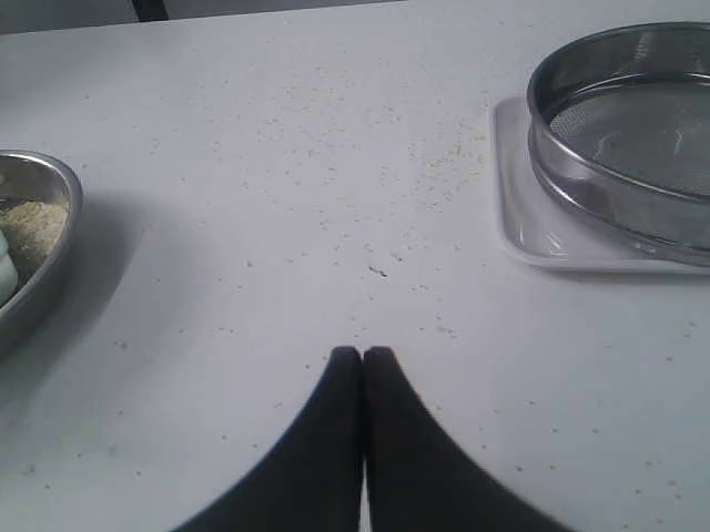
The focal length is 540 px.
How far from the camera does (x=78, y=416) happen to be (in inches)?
10.90

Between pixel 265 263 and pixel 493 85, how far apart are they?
272 mm

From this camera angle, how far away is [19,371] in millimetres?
302

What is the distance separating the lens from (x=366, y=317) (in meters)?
0.303

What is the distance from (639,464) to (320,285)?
0.182 m

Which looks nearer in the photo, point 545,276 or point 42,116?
point 545,276

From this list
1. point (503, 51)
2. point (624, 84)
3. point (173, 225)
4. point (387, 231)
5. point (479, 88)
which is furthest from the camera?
point (503, 51)

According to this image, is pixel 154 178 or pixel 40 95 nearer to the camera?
pixel 154 178

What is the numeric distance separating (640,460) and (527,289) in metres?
0.102

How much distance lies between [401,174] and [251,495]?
34.9 centimetres

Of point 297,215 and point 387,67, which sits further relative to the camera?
point 387,67

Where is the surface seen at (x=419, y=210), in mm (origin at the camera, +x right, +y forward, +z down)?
(45, 369, -21)

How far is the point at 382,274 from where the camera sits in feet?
1.074

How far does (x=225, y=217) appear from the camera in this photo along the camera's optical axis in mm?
385

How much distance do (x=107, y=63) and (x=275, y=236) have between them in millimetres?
397

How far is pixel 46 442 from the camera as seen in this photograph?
26.8 cm

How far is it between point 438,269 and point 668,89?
0.801 ft

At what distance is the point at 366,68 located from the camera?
53.8 cm

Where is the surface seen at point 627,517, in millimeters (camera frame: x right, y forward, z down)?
(107, 215, 108)

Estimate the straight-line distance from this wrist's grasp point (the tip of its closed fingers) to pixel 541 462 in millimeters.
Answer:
152

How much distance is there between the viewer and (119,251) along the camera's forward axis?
0.370 m

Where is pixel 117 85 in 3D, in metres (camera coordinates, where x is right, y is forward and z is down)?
(-0.246, 0.575, -0.162)

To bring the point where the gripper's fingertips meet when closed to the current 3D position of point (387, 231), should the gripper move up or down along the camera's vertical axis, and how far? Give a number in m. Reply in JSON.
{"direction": "up", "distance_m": 0.039}

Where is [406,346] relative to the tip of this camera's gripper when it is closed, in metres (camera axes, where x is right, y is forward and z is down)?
(0.026, 0.166, 0.023)

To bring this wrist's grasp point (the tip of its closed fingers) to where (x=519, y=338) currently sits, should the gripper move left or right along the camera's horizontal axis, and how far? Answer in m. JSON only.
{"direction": "right", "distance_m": 0.084}

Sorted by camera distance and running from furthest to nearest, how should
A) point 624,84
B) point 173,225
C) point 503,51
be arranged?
point 503,51
point 624,84
point 173,225

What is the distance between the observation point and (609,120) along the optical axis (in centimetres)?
39.2
